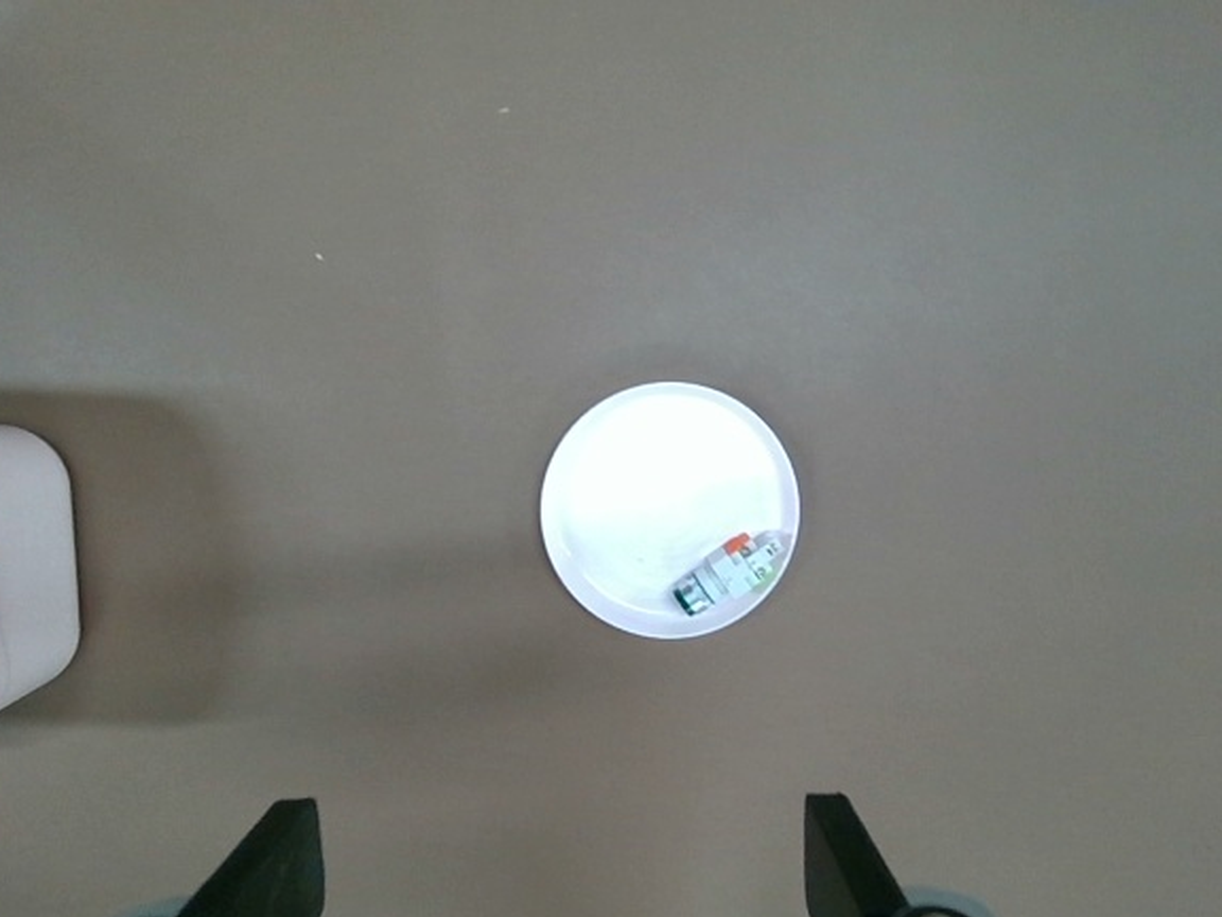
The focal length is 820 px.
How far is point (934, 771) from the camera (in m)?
0.626
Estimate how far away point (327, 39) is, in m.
0.571
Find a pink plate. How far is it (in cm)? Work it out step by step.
Location: (635, 510)
Endpoints: (539, 510), (798, 510)
Apparent size = 798 - 539 = 259 px
Real size ~ 18.7 cm
Depth = focal length * real size / apparent size = 820 * 18.7 / 259 = 59.2 cm
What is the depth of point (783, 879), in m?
0.641
